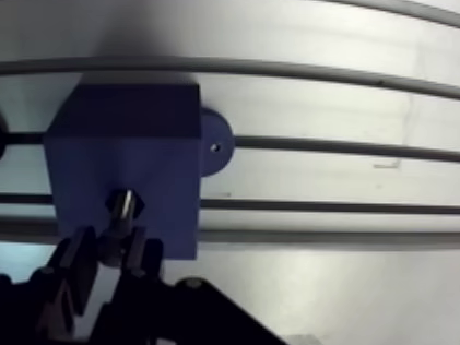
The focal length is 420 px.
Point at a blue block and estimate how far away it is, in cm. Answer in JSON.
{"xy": [121, 135], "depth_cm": 18.8}
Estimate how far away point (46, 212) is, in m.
0.299
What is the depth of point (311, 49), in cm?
22.6
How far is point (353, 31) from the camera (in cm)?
21.8
